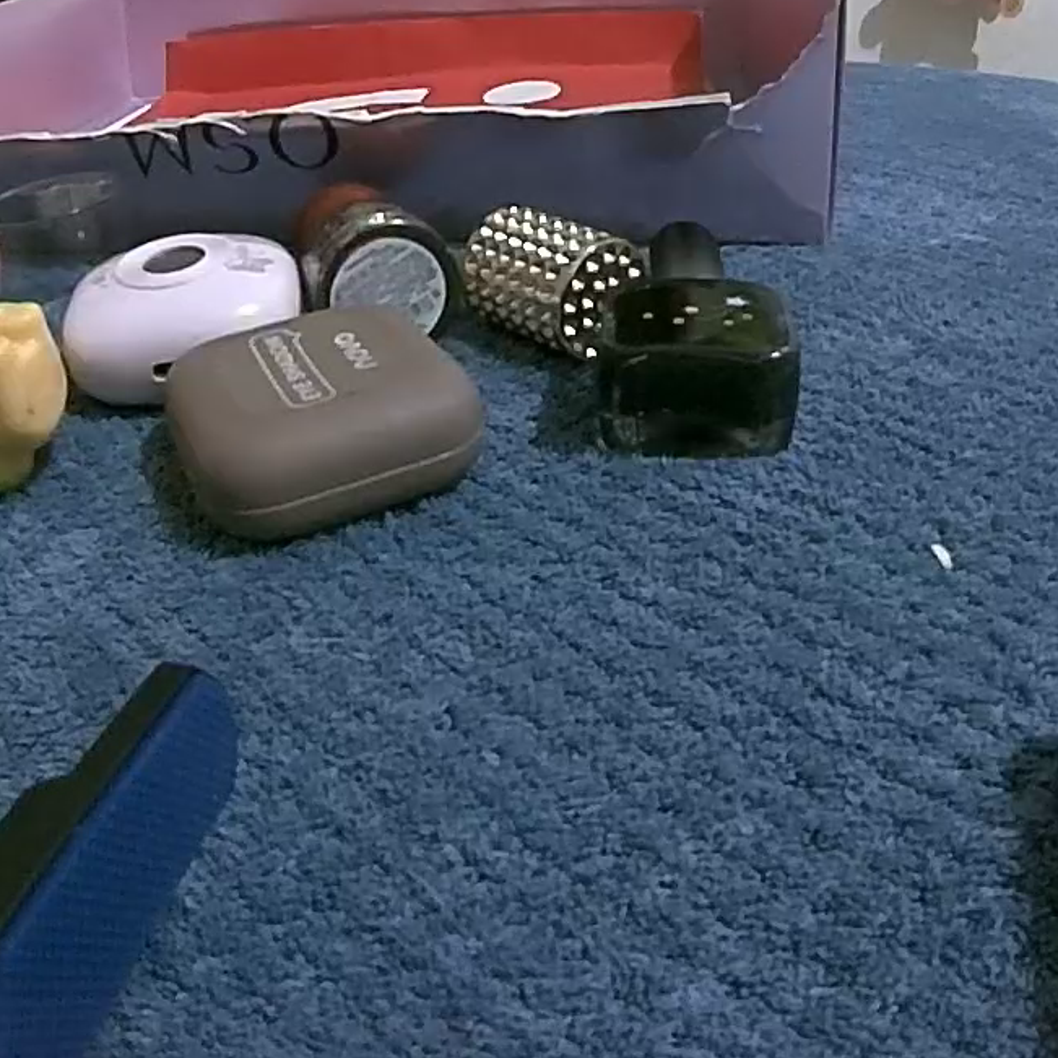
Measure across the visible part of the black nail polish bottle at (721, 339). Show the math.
Real size ≈ 3.2 cm
Endpoints: (602, 339), (797, 339)
Size in pixels = 797 - 602 = 195 px
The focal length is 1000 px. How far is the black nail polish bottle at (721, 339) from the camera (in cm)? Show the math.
Depth = focal length · real size / size in pixels = 1000 · 3.2 / 195 = 16.4 cm
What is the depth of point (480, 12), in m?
0.425
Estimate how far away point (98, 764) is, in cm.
8.1
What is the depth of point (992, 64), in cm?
142.0
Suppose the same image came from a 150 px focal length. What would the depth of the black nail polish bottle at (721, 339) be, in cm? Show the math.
Depth = focal length · real size / size in pixels = 150 · 3.2 / 195 = 2.5 cm
